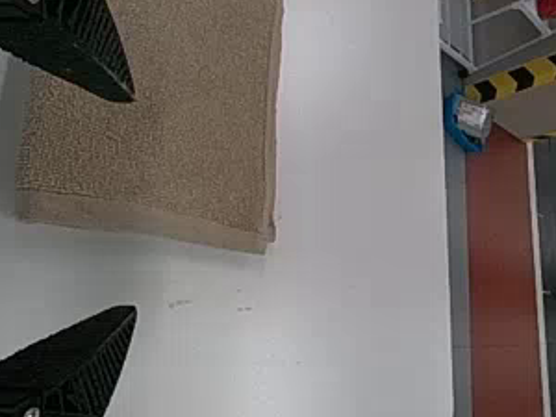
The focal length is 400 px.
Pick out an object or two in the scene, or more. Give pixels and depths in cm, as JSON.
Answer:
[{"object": "towel", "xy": [165, 121], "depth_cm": 26.4}]

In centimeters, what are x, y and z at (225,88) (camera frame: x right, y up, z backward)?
(-3.8, 8.8, -29.3)

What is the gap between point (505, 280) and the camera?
225.0cm

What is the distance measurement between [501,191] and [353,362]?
95.23 inches

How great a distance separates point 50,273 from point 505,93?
8.000 feet

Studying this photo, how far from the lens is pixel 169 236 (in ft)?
0.857

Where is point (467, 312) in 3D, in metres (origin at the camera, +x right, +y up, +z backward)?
(0.949, -0.519, -1.970)

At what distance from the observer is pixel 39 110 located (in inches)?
8.66

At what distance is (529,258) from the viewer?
2.490m

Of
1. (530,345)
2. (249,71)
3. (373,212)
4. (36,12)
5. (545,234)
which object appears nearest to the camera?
(36,12)

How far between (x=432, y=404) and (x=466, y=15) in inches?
94.92

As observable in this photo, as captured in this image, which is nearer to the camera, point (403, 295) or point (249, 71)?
point (249, 71)

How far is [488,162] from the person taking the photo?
232.8 centimetres

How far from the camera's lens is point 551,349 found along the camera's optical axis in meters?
2.505

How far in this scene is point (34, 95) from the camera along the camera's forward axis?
220mm

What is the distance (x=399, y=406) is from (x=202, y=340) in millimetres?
218

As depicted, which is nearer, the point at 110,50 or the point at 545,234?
the point at 110,50

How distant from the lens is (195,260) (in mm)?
271
